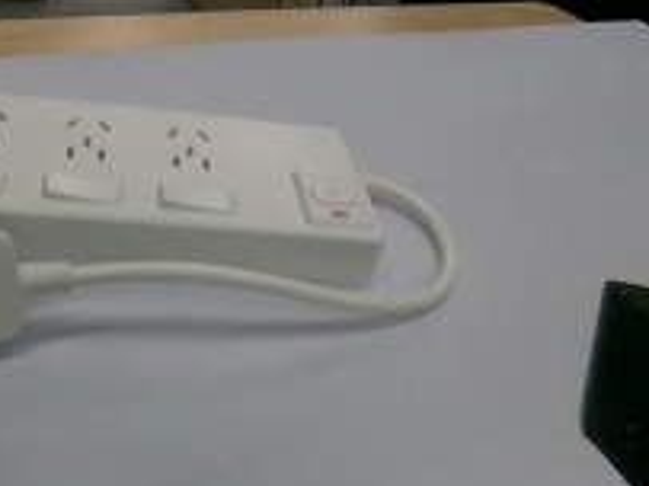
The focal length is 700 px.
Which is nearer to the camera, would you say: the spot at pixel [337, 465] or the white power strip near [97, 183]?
The spot at pixel [337, 465] is nearer.
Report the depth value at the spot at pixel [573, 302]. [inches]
Somewhere near 13.0 inches.
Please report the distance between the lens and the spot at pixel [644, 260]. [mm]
375 millimetres from the camera.
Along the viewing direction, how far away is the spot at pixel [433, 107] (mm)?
Estimated at 454 millimetres.
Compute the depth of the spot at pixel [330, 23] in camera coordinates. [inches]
I'd say 22.9 inches.
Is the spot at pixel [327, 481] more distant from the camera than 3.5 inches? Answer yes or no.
Yes
